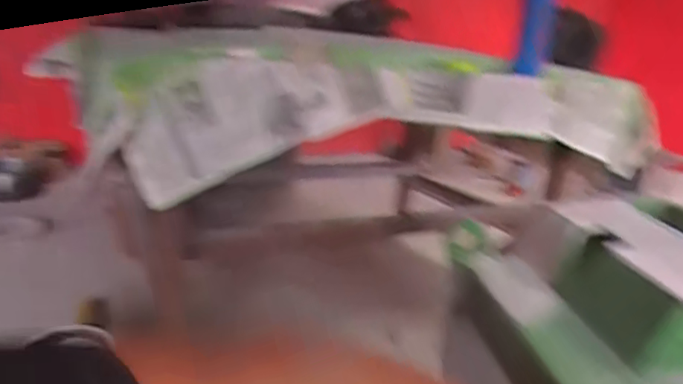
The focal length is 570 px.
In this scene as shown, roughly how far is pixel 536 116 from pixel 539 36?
21.9cm

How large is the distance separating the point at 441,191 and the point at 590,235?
1617 millimetres

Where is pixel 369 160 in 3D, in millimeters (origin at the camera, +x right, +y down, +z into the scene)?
(119, -135, 2424)

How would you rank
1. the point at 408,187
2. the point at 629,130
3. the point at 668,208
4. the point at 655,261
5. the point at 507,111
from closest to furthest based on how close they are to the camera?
1. the point at 655,261
2. the point at 668,208
3. the point at 507,111
4. the point at 629,130
5. the point at 408,187

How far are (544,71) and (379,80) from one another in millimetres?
537

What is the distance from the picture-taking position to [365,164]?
236.9 cm

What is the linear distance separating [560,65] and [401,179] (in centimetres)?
94.9

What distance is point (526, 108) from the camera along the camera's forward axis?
1465mm

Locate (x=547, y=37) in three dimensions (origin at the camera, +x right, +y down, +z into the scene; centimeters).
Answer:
(50.3, -37.6, 138.0)

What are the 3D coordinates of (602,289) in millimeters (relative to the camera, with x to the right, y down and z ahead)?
(230, 86, 500)

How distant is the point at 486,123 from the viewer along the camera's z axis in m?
1.425

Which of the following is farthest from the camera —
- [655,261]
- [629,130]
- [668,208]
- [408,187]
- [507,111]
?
[408,187]

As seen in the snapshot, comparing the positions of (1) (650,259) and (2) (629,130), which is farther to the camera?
(2) (629,130)

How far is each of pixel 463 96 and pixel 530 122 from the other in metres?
0.261

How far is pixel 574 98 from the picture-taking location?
1.509 metres

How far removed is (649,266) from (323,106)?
0.723 m

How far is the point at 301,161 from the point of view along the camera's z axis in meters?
2.300

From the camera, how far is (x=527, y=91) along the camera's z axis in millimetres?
1442

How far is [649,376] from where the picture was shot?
421mm

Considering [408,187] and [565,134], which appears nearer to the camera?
[565,134]

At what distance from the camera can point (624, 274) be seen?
488 mm

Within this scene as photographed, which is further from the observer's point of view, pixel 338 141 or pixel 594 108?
pixel 338 141

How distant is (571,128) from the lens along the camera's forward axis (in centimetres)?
153.9
